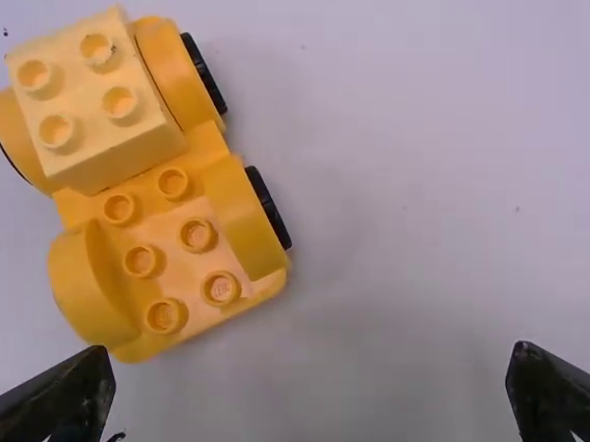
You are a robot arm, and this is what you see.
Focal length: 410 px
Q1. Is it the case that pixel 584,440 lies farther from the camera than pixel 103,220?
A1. No.

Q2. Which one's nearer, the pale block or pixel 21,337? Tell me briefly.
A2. The nearer one is the pale block.

